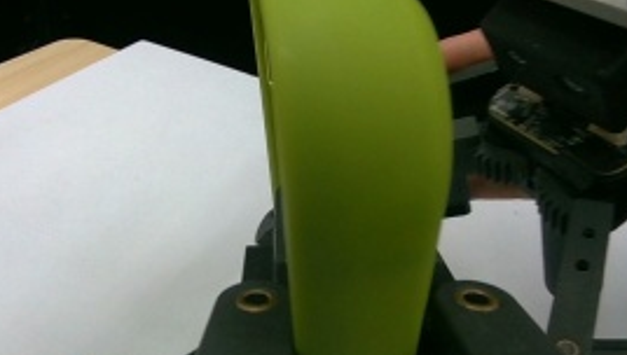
Give me the depth of the point at [581, 314].
Around 5.0 in.
camera to the point at [429, 103] distance pls
1.9 in, roughly.
Give me the range from the camera to the point at [277, 316].
2.8 in from the camera.
Can you see whether the point at [492, 353] or the point at [64, 122] is farther from the camera?
I think the point at [64, 122].
